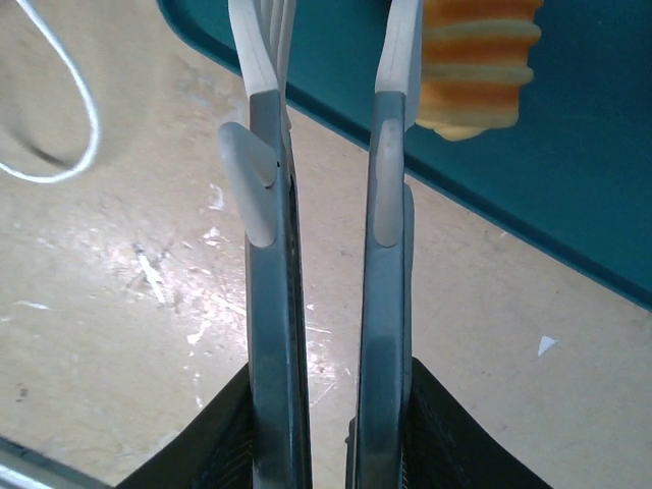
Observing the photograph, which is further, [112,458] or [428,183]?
[112,458]

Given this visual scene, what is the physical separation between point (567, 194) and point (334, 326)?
15.1 cm

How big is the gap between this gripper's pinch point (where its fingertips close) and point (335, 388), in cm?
16.5

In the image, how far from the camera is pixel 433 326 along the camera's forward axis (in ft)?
0.788

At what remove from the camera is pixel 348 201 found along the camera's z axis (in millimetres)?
224

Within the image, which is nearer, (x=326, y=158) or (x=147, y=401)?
(x=326, y=158)

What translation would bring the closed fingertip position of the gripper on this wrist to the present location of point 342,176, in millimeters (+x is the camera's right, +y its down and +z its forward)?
(8, -69, 125)

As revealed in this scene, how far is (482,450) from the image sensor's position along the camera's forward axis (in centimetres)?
5.6

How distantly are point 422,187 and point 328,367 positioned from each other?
12.2cm

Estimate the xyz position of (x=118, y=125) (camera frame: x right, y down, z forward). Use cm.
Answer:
(-11.3, -6.3, 21.6)

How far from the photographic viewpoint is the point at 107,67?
8.25 inches

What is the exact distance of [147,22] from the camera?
0.205m

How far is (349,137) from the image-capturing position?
207mm

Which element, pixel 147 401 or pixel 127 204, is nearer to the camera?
pixel 127 204

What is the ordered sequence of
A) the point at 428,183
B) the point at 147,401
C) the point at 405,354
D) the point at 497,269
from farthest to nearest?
the point at 147,401, the point at 497,269, the point at 428,183, the point at 405,354

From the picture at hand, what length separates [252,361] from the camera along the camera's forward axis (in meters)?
0.074

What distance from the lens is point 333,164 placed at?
22.0 cm

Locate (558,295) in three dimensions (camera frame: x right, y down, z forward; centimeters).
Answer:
(13.8, 3.2, 23.6)

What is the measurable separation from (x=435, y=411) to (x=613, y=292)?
0.227m

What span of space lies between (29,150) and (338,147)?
0.172 metres

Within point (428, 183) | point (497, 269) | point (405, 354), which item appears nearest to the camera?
point (405, 354)

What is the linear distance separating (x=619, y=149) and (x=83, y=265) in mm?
308

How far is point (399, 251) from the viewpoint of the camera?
75mm

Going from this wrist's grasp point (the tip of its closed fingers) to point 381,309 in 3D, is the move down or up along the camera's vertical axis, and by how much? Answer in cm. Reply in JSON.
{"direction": "up", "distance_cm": 2.0}

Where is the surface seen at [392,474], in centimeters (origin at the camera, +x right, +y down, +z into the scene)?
(1.2, 4.1, 7.1)

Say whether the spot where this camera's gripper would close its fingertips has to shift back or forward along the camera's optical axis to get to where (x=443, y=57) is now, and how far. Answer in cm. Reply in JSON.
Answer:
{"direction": "forward", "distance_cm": 7.3}

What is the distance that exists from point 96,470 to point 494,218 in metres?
0.301
